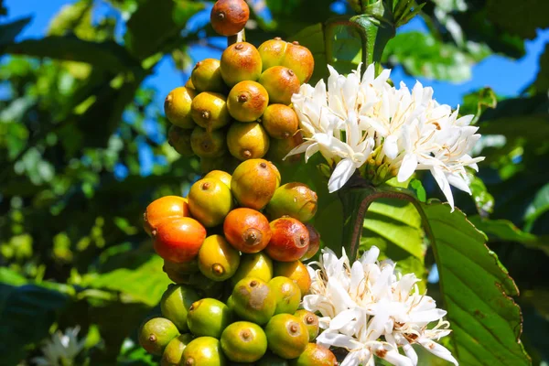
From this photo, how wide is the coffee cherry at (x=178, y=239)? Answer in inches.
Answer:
0.6 inches
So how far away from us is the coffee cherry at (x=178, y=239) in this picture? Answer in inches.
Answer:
10.4 inches
